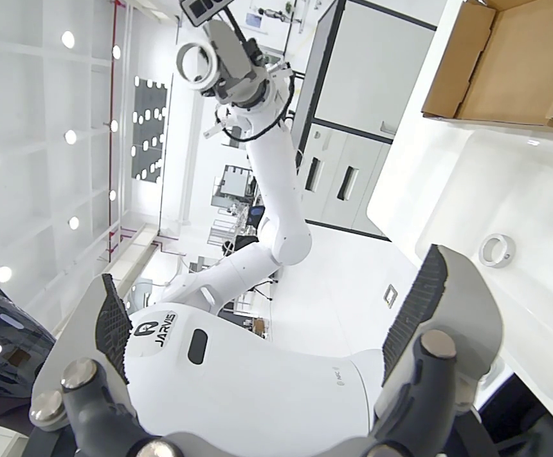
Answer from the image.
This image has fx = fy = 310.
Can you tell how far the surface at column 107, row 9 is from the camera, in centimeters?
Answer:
~522.3 cm.
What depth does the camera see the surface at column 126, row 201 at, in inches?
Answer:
~253.6 in.
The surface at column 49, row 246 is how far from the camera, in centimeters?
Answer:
~468.0 cm.
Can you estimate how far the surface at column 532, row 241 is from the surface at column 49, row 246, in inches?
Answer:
~228.5 in.
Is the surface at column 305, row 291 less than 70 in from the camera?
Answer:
No.
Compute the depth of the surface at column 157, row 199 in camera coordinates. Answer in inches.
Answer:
~252.9 in.
